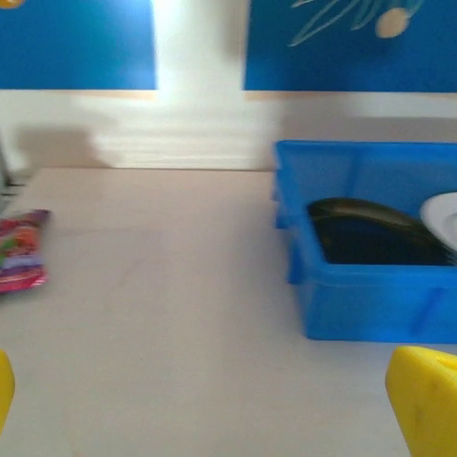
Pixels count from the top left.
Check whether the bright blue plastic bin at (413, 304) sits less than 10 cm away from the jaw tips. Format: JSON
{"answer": false}
